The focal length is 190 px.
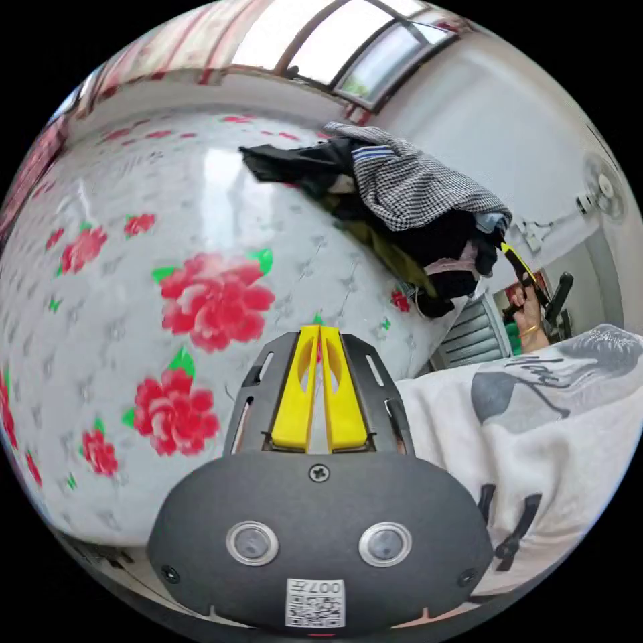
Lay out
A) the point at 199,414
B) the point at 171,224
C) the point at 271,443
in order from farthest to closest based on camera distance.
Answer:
the point at 171,224
the point at 199,414
the point at 271,443

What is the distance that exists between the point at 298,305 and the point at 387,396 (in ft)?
0.876

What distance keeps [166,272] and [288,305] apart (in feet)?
0.717

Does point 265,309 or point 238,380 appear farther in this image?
point 265,309

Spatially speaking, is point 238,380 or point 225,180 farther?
point 225,180

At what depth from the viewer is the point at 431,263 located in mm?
457

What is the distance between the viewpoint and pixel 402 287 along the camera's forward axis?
0.498m

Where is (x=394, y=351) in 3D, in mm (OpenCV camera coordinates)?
(149, 55, 384)

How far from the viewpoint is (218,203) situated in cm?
33.1

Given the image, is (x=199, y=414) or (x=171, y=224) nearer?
(x=199, y=414)

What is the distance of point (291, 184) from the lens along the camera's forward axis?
1.559 feet

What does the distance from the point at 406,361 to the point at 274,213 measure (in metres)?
0.460

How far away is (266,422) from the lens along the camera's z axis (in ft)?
0.209

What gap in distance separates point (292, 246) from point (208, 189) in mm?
276

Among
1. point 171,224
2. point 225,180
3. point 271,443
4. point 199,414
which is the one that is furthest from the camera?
point 225,180

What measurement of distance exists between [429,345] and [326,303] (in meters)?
0.314

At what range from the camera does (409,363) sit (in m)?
0.396

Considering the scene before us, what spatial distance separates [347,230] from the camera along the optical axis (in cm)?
48.4

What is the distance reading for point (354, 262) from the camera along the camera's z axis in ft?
1.438

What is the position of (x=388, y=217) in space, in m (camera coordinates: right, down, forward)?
(0.153, -0.265, 0.398)

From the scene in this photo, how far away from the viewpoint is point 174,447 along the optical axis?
0.162 metres

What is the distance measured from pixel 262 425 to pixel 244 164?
710 millimetres

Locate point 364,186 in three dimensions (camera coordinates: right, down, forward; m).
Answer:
(0.097, -0.350, 0.391)
